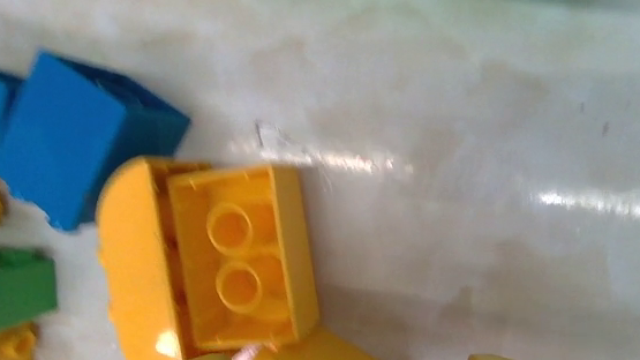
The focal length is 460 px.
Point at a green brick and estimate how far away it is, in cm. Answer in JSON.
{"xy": [15, 276], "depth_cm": 14.9}
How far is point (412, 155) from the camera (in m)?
0.132
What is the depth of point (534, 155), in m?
0.124
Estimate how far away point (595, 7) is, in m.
0.118
